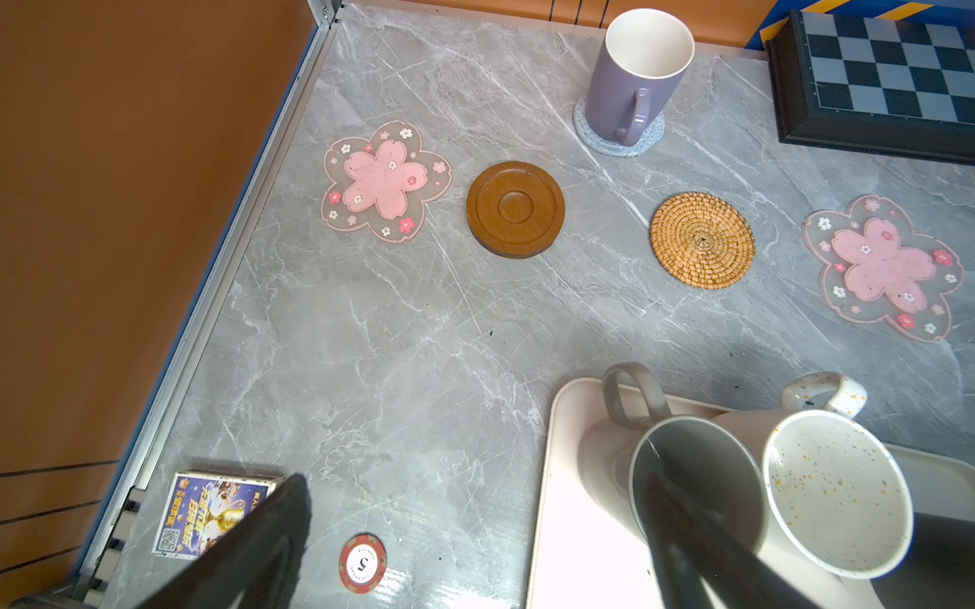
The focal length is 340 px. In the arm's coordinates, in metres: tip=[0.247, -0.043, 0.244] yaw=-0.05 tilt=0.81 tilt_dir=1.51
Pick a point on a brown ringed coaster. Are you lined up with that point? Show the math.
Brown ringed coaster: at (702, 239)
Spot straight below the gripper: (470, 449)
Error right in the picture ≈ 0.253 m
Error up in the picture ≈ 0.194 m
Picture right, in the arm's axes = (cos(yaw), sin(yaw)) = (cos(-0.05), sin(-0.05)) = (0.999, -0.050)
Picture up, in the arm's axes = (-sin(yaw), cos(yaw)) = (0.050, 0.999)
Move = error right · picture right + error up · picture up = 0.253 · (0.999, -0.050) + 0.194 · (0.050, 0.999) = (0.262, 0.181) m
Target = tip + move = (0.247, -0.043) + (0.262, 0.181) = (0.509, 0.138) m
Length of the move = √(0.262² + 0.181²) = 0.318 m
Lined up (within 0.02 m)? 0.318 ≥ 0.02, so no
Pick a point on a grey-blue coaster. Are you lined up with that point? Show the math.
Grey-blue coaster: at (604, 146)
Spot straight below the gripper: (470, 449)
Error right in the picture ≈ 0.161 m
Error up in the picture ≈ 0.309 m
Picture right, in the arm's axes = (cos(yaw), sin(yaw)) = (cos(-0.05), sin(-0.05)) = (0.999, -0.050)
Picture up, in the arm's axes = (-sin(yaw), cos(yaw)) = (0.050, 0.999)
Move = error right · picture right + error up · picture up = 0.161 · (0.999, -0.050) + 0.309 · (0.050, 0.999) = (0.176, 0.301) m
Target = tip + move = (0.247, -0.043) + (0.176, 0.301) = (0.423, 0.258) m
Length of the move = √(0.176² + 0.301²) = 0.349 m
Lined up (within 0.02 m)? 0.349 ≥ 0.02, so no
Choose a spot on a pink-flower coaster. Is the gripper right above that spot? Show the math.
Pink-flower coaster: at (387, 176)
Spot straight below the gripper: (470, 449)
Error right in the picture ≈ -0.095 m
Error up in the picture ≈ 0.279 m
Picture right, in the arm's axes = (cos(yaw), sin(yaw)) = (cos(-0.05), sin(-0.05)) = (0.999, -0.050)
Picture up, in the arm's axes = (-sin(yaw), cos(yaw)) = (0.050, 0.999)
Move = error right · picture right + error up · picture up = -0.095 · (0.999, -0.050) + 0.279 · (0.050, 0.999) = (-0.081, 0.283) m
Target = tip + move = (0.247, -0.043) + (-0.081, 0.283) = (0.166, 0.240) m
Length of the move = √((-0.081)² + 0.283²) = 0.294 m
Lined up (within 0.02 m)? 0.294 ≥ 0.02, so no
